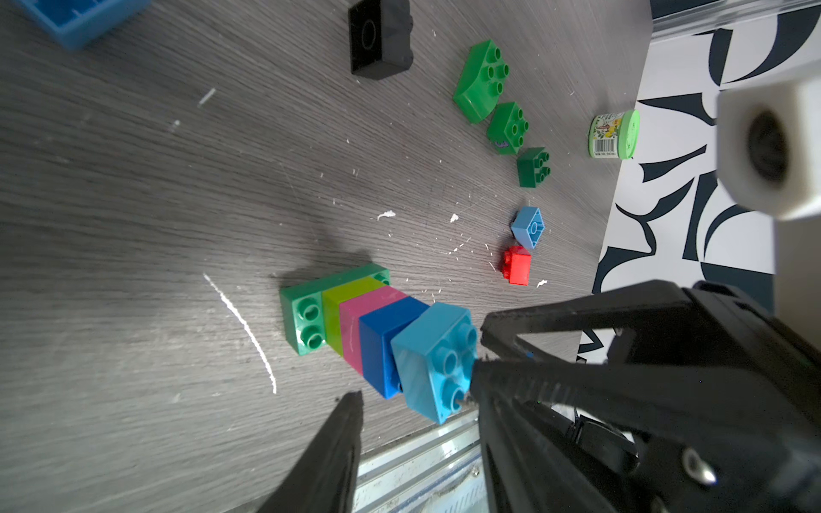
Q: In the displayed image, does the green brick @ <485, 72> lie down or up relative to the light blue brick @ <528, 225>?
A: up
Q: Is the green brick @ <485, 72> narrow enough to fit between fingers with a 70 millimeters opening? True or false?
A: True.
